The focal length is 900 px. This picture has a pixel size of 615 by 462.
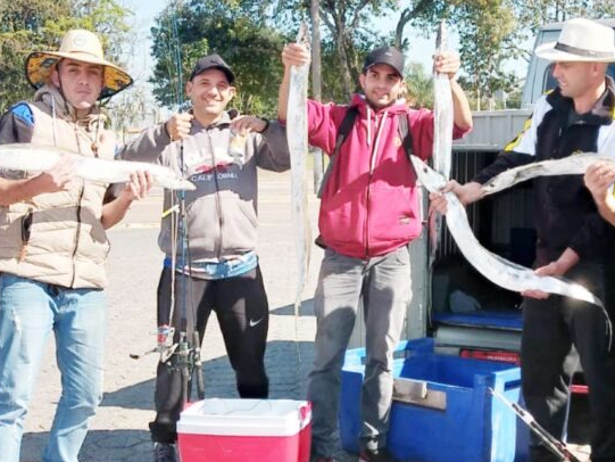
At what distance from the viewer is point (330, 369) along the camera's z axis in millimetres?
4726

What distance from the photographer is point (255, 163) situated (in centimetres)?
481

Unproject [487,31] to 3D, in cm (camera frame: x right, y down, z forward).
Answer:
(609, -676, 2995)

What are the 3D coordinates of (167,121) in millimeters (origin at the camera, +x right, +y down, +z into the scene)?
(-717, -568, 4703)

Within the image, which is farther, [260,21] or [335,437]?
[260,21]

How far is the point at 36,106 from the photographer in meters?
4.23

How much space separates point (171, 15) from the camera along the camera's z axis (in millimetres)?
35007

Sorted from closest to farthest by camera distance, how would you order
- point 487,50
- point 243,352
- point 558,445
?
point 558,445 → point 243,352 → point 487,50

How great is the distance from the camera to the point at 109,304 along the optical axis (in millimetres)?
10211

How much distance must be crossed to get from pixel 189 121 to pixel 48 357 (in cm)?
402

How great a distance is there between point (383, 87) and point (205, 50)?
28.1m

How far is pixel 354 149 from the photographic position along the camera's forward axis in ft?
15.2

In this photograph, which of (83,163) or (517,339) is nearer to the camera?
(83,163)

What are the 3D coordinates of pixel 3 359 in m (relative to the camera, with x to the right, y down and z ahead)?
(-1.31, 0.55, 4.01)

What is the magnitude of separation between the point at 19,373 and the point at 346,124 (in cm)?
198

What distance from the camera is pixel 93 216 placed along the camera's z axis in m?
4.30

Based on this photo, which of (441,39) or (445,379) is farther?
(445,379)

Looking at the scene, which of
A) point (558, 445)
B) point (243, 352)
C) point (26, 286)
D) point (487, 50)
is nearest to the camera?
point (558, 445)

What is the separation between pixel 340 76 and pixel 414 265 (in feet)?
90.6

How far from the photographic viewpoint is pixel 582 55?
391 cm

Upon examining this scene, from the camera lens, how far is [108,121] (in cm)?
464

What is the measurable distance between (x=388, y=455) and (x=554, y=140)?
1.89 metres

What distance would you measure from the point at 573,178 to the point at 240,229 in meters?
1.72
